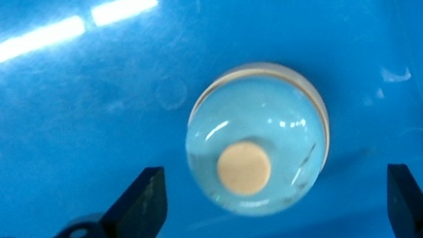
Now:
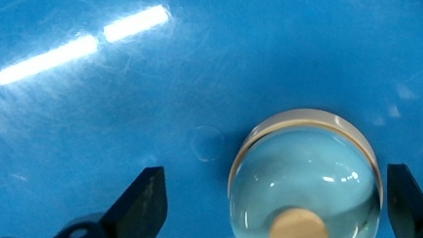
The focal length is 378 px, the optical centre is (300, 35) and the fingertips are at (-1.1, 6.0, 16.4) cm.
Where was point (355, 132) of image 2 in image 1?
[315, 94]
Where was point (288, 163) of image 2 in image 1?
[242, 106]
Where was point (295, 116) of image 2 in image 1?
[255, 66]
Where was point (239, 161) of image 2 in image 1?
[199, 104]
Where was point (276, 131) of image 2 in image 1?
[235, 78]
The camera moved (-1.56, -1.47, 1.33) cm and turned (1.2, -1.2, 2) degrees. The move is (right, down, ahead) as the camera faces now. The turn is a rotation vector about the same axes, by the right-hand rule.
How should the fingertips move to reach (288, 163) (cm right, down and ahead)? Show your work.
Match in image 1: (242, 106)
Lens distortion: small
Without the rotation = (242, 106) rotated by (-1.2, 1.2, -2) degrees = (253, 116)
Shift in y = 116 - 163 = -47 px
Pixels from centre = 116 - 35 = 81 px
Depth = (focal length · move down - pixels from centre · move ahead) / shift = (378 · (-1.47) - 81 · 1.33) / (-47) = (-555.66 - 107.73) / (-47) = -663.39 / (-47) = 14.1 cm
Right of the camera = (x - centre x) · depth / focal length = (288 - 300) · 14.1 / 378 = -0.4 cm
Down from the camera = (y - centre y) · depth / focal length = (163 - 35) · 14.1 / 378 = 4.8 cm
From the fingertips = (right, down, depth) - fingertips = (-0.4, 4.8, 14.1) - (-1.1, 6.0, 16.4) = (0.7, -1.2, -2.3) cm
Between the fingers? maybe
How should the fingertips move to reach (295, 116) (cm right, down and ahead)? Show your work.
Match in image 1: (255, 66)
Lens distortion: small
Without the rotation = (255, 66) rotated by (-1.2, 1.2, -2) degrees = (264, 75)
Shift in y = 75 - 116 = -41 px
Pixels from centre = 75 - 35 = 40 px
Depth = (focal length · move down - pixels from centre · move ahead) / shift = (378 · (-1.47) - 40 · 1.33) / (-41) = (-555.66 - 53.2) / (-41) = -608.86 / (-41) = 14.9 cm
Right of the camera = (x - centre x) · depth / focal length = (295 - 300) · 14.9 / 378 = -0.2 cm
Down from the camera = (y - centre y) · depth / focal length = (116 - 35) · 14.9 / 378 = 3.2 cm
From the fingertips = (right, down, depth) - fingertips = (-0.2, 3.2, 14.9) - (-1.1, 6.0, 16.4) = (0.9, -2.8, -1.5) cm
Between the fingers? no
